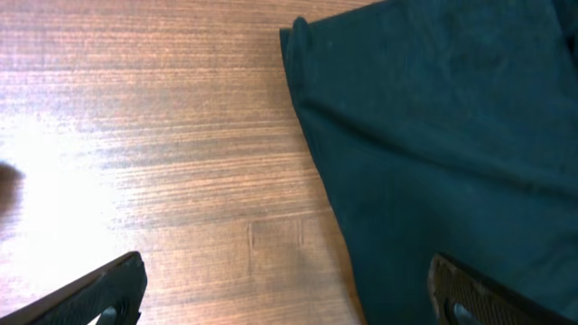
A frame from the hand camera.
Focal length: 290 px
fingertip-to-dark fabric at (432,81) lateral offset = right: 0.122 meters
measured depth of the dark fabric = 0.249 meters
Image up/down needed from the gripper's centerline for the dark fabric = up
